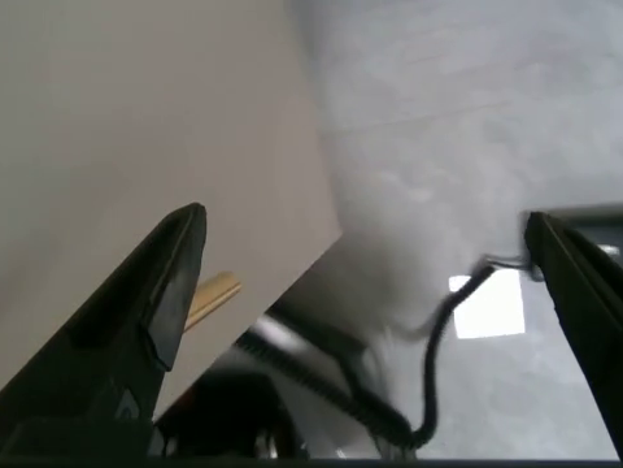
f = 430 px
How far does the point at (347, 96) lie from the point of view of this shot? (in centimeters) 66.3 cm.
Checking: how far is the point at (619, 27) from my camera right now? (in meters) 0.556 m.
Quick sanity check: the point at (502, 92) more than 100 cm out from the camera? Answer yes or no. No.
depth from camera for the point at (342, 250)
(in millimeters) 716 mm.
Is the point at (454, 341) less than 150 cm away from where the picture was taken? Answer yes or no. Yes.
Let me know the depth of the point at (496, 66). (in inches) 23.6 in.
